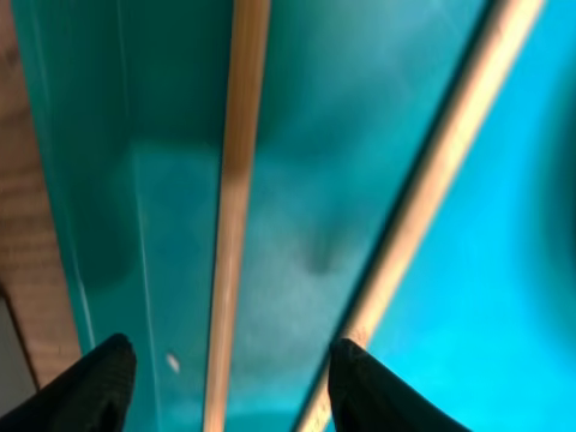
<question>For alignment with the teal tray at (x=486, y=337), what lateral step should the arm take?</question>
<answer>Probably 7.7 cm right.</answer>
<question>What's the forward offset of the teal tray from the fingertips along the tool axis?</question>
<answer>Something like 1.8 cm.</answer>
